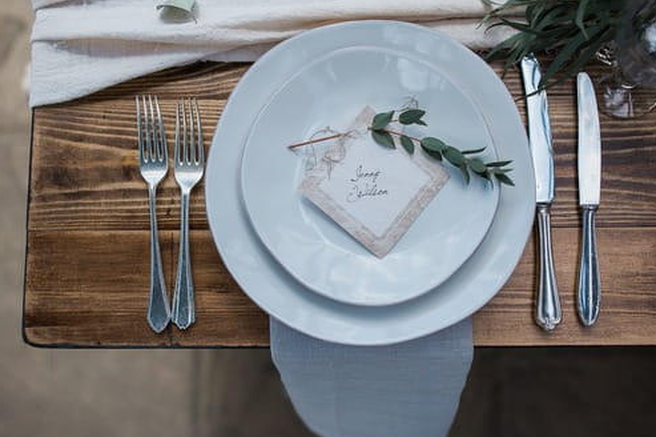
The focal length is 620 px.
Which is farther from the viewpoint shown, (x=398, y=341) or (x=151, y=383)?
(x=151, y=383)

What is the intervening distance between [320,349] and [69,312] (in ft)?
0.85

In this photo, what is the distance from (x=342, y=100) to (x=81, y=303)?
34 cm

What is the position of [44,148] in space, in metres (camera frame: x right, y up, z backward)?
(-0.30, 0.07, -0.66)

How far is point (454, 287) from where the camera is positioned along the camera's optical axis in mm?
575

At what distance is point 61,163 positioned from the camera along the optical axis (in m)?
0.66

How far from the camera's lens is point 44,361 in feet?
4.12

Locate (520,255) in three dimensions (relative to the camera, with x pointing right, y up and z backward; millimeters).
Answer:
(176, -33, -564)

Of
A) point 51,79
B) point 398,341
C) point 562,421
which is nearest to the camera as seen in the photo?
point 398,341

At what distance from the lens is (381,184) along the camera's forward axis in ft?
1.93

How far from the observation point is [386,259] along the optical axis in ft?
1.92

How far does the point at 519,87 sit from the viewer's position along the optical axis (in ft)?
2.11

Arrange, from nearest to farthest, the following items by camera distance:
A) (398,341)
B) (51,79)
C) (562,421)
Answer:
(398,341) → (51,79) → (562,421)

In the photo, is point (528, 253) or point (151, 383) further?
point (151, 383)

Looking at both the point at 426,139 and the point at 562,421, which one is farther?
the point at 562,421

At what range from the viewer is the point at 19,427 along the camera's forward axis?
1.26 m

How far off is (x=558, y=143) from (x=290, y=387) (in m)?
0.38

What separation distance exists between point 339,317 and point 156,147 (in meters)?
0.26

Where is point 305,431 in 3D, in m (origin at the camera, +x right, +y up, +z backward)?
(-0.04, -0.41, -1.20)

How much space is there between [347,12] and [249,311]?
0.32 meters

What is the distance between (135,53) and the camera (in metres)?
0.66

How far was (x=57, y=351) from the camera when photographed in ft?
4.09

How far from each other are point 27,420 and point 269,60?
3.35 feet
